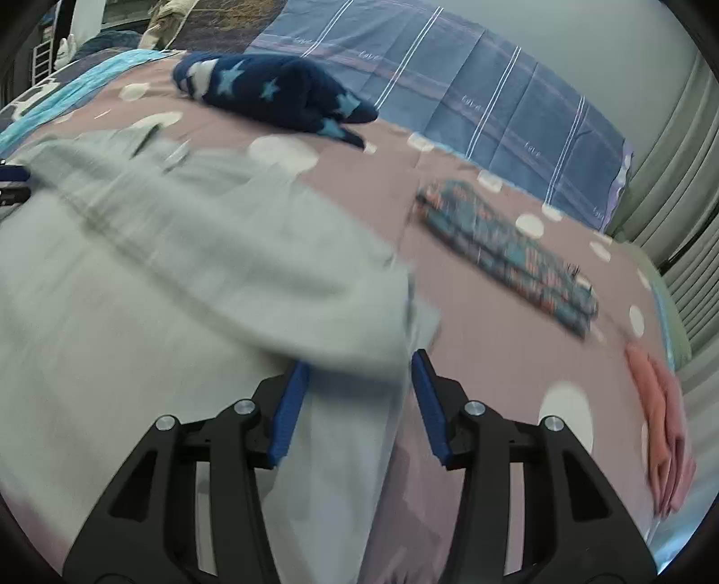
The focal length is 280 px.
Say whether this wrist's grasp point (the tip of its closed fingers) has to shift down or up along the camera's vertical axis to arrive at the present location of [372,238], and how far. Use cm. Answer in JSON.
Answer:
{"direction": "up", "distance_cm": 6.7}

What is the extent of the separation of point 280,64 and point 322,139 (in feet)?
0.357

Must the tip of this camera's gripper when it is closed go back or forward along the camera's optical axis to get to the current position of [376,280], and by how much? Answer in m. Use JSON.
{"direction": "forward", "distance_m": 0.029}

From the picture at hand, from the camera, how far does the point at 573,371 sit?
169 mm

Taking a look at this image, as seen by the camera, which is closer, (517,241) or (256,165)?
(256,165)

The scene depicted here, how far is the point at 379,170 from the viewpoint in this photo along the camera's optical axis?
0.876ft

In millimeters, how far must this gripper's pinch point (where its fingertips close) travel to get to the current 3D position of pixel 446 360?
55

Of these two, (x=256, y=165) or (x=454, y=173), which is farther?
(x=454, y=173)

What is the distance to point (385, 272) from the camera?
0.547 ft

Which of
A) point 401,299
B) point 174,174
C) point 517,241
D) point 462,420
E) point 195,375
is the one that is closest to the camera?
point 462,420

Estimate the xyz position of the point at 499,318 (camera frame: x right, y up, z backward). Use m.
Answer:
(0.104, -0.025, -0.187)

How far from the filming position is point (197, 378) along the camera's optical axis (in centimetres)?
9.9

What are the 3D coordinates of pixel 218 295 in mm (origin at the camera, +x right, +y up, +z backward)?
(-72, -5, -126)

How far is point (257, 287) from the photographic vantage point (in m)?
0.136

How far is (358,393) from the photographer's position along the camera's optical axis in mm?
115

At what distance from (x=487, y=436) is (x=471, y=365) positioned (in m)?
0.099

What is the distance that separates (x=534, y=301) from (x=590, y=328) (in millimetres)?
99

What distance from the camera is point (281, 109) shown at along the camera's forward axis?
247mm

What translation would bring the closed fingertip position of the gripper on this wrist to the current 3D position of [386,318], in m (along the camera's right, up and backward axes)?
(0.012, 0.020, -0.005)

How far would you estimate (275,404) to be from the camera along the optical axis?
7.9 centimetres

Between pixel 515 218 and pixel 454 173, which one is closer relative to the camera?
pixel 515 218

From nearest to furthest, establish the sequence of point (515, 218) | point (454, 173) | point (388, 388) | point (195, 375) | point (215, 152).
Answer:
point (195, 375)
point (388, 388)
point (215, 152)
point (515, 218)
point (454, 173)

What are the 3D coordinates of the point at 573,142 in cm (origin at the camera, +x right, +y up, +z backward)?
(75.0, 50.1, -65.5)

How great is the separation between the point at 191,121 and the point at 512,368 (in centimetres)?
39.8

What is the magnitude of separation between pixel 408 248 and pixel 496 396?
4.77 inches

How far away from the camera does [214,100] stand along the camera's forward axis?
27.7cm

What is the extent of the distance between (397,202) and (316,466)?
210 mm
